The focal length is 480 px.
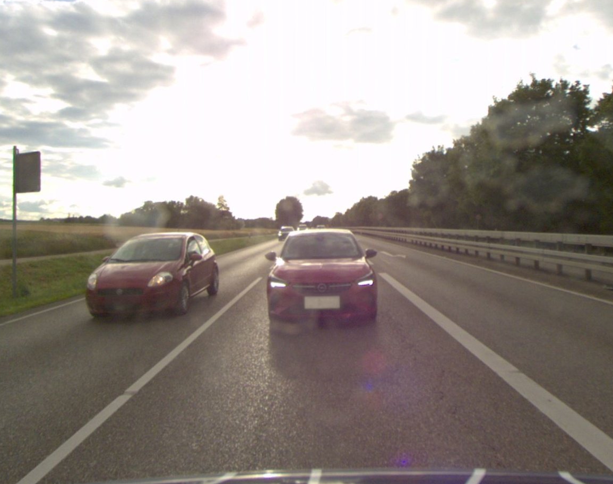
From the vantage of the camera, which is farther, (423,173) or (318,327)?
(423,173)

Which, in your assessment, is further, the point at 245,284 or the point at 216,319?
the point at 245,284

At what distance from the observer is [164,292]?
8.17 m

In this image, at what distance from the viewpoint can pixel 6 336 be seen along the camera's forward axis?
808 cm

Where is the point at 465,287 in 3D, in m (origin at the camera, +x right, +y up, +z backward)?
(3.98, -1.11, -11.92)

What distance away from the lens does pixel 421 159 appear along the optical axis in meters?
73.4

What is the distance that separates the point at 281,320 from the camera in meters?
7.05

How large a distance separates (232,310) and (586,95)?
38205mm

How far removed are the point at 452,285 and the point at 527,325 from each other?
15.4 feet

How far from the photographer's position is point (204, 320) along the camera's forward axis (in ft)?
28.5

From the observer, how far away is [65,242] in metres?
27.8

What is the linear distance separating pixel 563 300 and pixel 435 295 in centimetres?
256

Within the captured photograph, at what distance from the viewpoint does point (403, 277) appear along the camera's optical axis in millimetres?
14292

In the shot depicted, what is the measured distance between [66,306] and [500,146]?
120 ft

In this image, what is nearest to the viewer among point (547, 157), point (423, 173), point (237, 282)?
point (237, 282)

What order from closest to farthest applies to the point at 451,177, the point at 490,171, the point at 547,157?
1. the point at 547,157
2. the point at 490,171
3. the point at 451,177

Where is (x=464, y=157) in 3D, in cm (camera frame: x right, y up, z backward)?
(1780, 937, -5313)

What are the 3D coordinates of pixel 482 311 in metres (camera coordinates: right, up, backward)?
(3.23, -1.26, -8.74)

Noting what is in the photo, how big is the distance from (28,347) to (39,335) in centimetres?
99

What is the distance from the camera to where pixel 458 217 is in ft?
196

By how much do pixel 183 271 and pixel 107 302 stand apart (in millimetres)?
1485

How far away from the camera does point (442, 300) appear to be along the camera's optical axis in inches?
398
